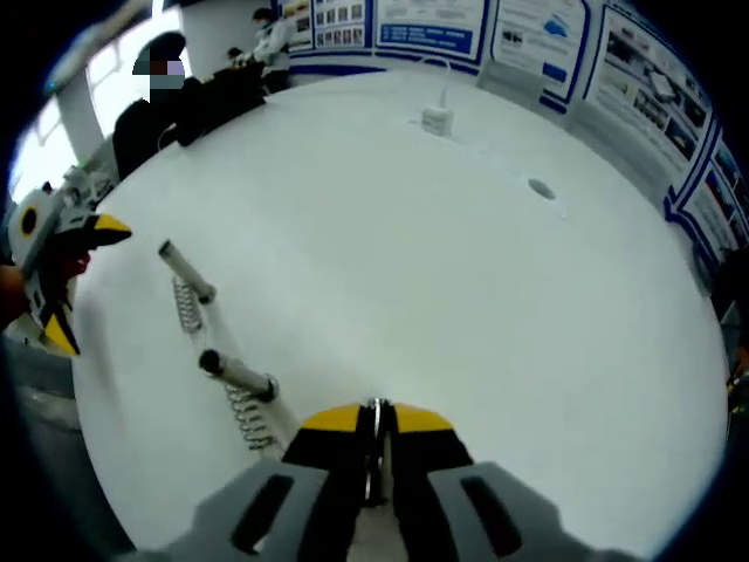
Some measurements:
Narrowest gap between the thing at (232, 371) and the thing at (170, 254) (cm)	7.5 centimetres
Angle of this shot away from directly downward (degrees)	33°
